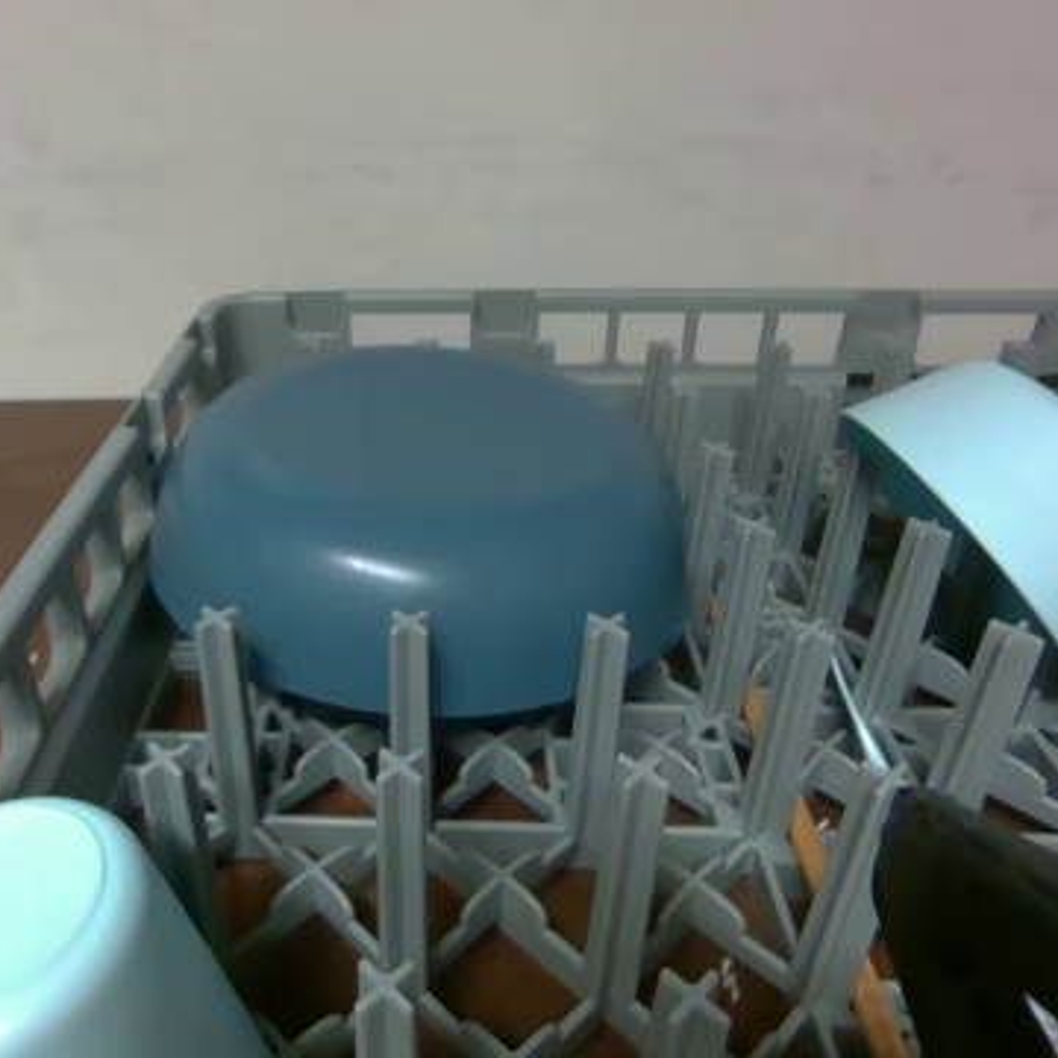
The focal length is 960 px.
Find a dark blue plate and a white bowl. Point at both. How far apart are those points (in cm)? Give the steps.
Dark blue plate: at (404, 480), depth ≈ 30.5 cm
White bowl: at (997, 465), depth ≈ 28.8 cm
Difference across the image ≈ 18.1 cm
Depth difference = 30.5 − 28.8 = 1.7 cm
Distance = √(difference across the image² + depth difference²) = √(18.1² + 1.7²) = 18.2 cm
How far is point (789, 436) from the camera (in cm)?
47.1
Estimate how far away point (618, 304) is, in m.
0.476
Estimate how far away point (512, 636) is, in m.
0.280
